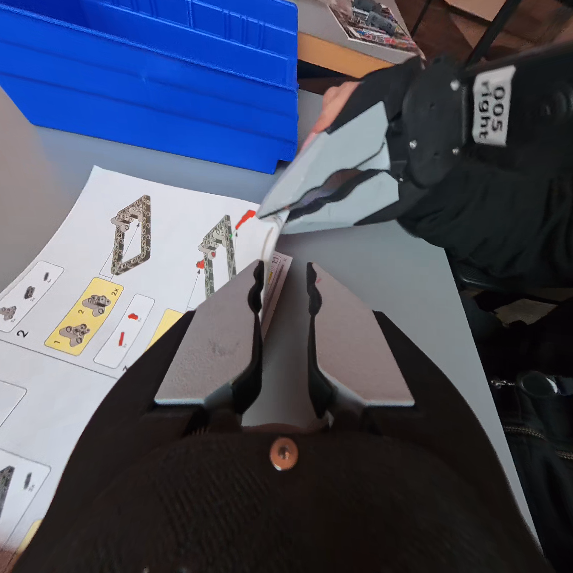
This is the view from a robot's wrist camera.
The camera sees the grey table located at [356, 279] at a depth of 26 cm.
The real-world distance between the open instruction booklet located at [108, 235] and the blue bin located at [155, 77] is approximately 14 cm.
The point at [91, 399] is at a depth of 16 cm.
